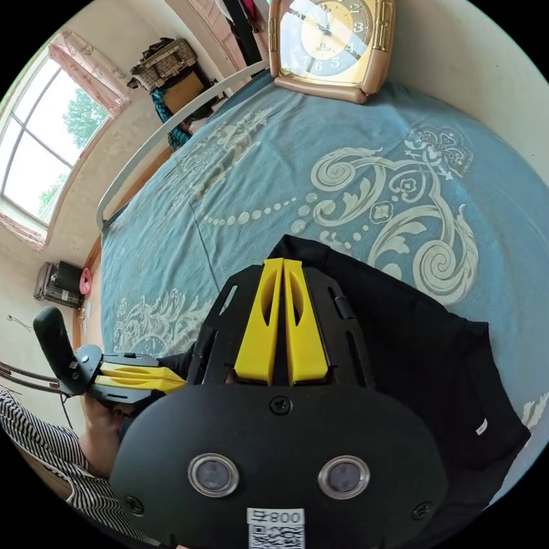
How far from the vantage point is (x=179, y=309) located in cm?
36.1

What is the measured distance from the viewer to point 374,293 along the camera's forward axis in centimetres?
21.4

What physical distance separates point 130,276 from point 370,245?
67.8cm

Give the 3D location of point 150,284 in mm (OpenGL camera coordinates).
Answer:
(-344, -30, -434)

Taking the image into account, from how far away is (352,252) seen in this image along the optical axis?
0.251m

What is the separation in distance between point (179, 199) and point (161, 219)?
9.3 cm

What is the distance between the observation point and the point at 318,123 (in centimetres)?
36.5

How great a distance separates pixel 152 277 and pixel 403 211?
0.590 metres

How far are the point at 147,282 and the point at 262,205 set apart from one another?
386 millimetres

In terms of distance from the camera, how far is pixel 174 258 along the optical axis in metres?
0.418

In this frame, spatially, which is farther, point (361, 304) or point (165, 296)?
point (165, 296)

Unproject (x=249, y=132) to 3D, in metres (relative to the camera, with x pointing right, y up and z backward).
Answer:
(-0.083, 0.443, -0.462)

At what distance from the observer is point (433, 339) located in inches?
6.38

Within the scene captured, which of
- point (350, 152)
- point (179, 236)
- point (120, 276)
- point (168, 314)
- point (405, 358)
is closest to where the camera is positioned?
point (405, 358)

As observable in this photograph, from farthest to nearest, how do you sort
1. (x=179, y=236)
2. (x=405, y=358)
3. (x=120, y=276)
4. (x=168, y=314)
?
(x=120, y=276) → (x=179, y=236) → (x=168, y=314) → (x=405, y=358)

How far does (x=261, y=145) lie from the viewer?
1.371 ft

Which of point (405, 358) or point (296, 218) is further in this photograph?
point (296, 218)

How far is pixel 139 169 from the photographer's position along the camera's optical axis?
2666 millimetres

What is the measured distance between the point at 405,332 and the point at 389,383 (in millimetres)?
69

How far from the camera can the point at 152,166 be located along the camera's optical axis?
8.993ft

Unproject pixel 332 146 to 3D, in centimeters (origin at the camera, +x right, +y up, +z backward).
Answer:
(12.7, 28.0, -32.4)

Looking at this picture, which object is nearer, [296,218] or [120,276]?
[296,218]

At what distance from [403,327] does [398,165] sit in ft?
0.943
